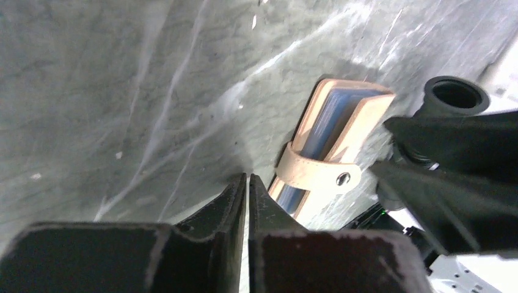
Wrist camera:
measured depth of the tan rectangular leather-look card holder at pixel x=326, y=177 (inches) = 6.1
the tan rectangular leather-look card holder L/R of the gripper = right
